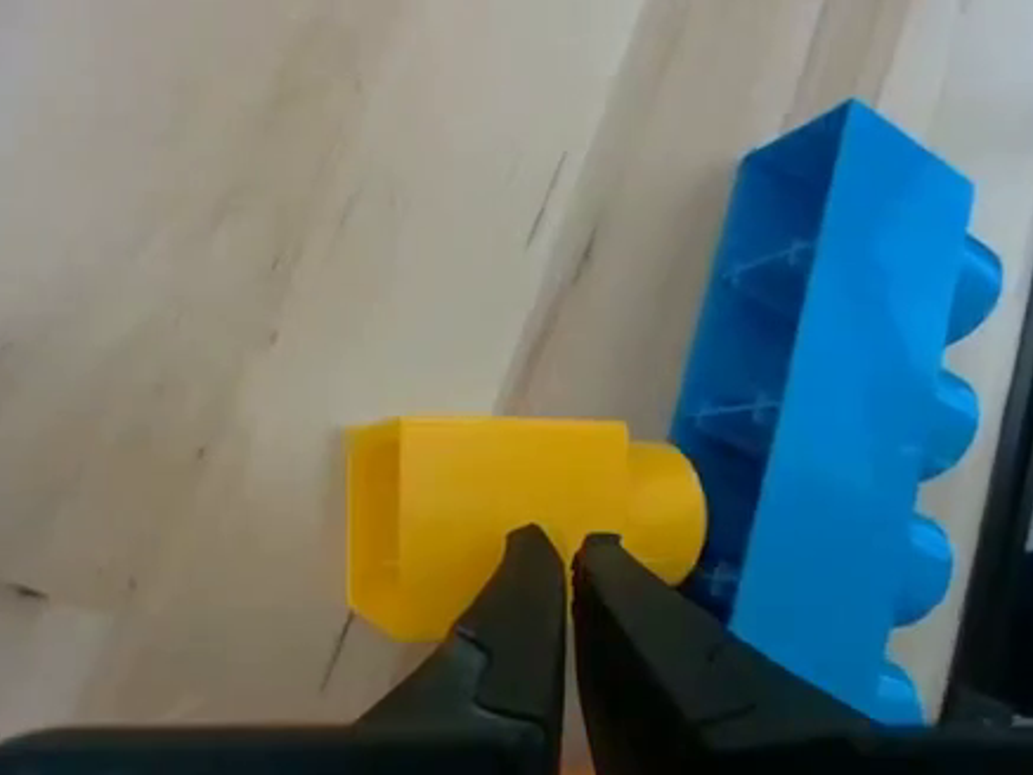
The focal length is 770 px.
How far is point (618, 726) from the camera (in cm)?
7.8
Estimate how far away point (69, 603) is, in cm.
11.2
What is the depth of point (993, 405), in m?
0.205
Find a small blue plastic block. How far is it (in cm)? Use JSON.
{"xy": [826, 412], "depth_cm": 13.8}
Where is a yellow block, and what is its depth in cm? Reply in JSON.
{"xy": [457, 476], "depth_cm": 10.5}
